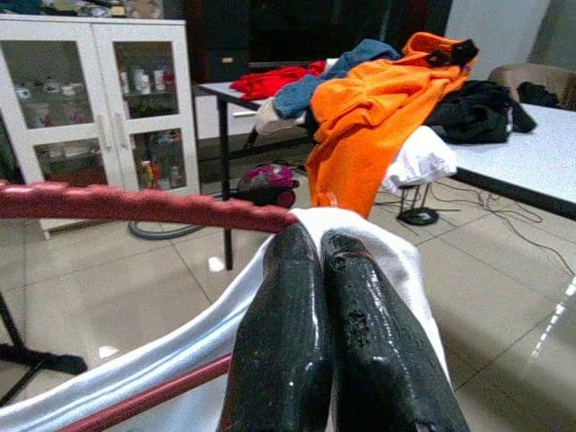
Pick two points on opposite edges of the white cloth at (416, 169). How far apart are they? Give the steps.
True size ≈ 11.0 cm
Edge pixels: (394, 192), (444, 142)
Size in pixels = √((444 − 394)² + (192 − 142)²) = 71 px
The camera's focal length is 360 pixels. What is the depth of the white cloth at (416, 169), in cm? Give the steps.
Depth = focal length × true size ÷ size in pixels = 360 × 11.0 ÷ 71 = 55.8 cm
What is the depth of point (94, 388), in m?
0.125
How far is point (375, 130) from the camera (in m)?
0.616
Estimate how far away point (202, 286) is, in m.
1.283
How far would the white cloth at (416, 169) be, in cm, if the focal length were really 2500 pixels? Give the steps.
Depth = focal length × true size ÷ size in pixels = 2500 × 11.0 ÷ 71 = 387.3 cm
